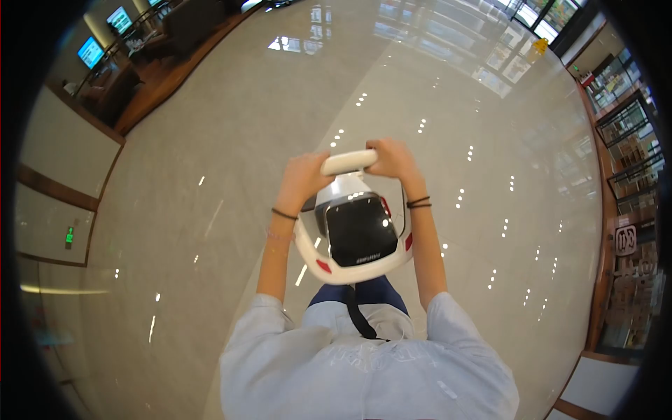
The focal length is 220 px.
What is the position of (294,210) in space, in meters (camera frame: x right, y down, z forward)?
(-0.085, -0.013, 0.367)

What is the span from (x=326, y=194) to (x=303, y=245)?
0.660 feet

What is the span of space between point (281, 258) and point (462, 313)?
0.328m

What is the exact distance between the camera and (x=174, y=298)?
129.6 cm

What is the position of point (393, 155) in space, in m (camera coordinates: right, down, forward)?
(0.093, -0.117, 0.383)

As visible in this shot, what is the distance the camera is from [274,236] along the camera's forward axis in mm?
356

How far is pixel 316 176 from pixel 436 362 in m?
0.362

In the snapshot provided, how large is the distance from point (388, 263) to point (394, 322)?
20.8 cm

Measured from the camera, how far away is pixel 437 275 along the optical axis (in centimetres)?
36.7

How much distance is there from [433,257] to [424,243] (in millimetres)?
32

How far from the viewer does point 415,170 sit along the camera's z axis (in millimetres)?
378

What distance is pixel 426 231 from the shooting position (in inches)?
14.96

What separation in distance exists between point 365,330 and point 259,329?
265 mm

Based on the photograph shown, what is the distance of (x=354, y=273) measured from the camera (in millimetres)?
416

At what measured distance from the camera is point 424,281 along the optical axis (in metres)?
0.377

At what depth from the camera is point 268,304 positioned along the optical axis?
346 millimetres

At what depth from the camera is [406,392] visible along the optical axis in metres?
0.180

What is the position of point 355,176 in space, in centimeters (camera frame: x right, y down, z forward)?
(3.5, -12.5, 63.6)
